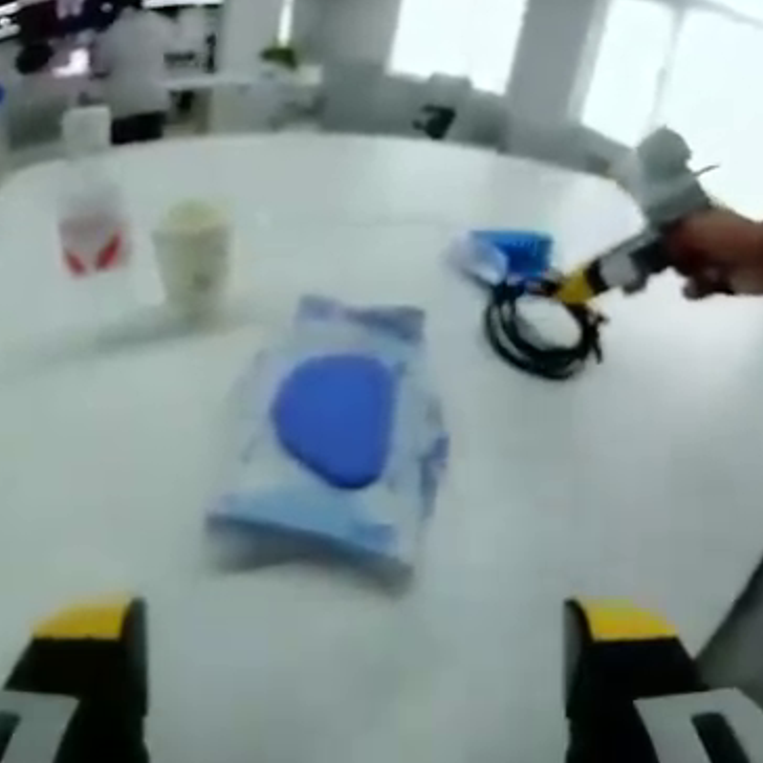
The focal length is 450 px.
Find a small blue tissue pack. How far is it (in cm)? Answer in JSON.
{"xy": [338, 458], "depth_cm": 24.7}
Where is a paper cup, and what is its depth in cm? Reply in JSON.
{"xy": [189, 237], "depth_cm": 28.0}
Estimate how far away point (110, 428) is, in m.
0.251
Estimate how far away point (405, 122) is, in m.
2.161
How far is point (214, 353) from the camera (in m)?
0.313
